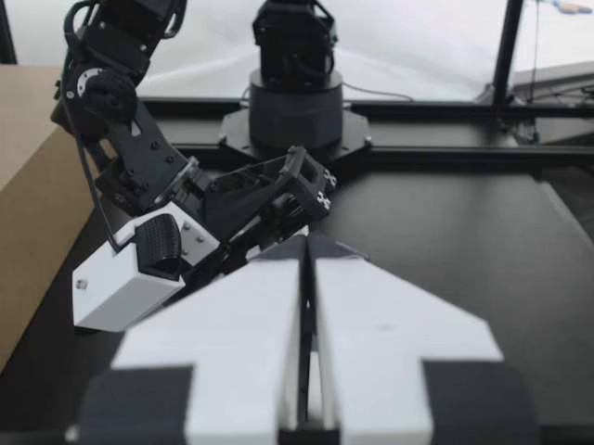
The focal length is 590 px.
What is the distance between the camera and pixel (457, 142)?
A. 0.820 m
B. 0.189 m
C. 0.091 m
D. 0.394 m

A

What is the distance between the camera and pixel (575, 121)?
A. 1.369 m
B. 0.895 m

B

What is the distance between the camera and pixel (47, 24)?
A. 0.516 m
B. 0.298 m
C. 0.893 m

C

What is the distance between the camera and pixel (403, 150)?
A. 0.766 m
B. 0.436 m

A

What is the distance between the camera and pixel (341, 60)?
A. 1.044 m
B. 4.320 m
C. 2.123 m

A

